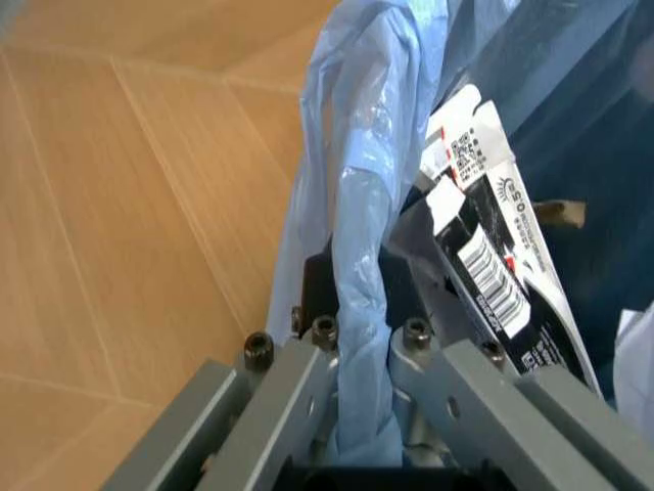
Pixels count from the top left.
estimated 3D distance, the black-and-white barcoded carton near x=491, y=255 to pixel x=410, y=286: 65 mm
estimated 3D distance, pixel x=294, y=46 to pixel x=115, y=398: 478 mm
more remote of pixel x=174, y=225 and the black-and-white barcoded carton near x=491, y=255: Pixel x=174, y=225
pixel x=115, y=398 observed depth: 373 mm
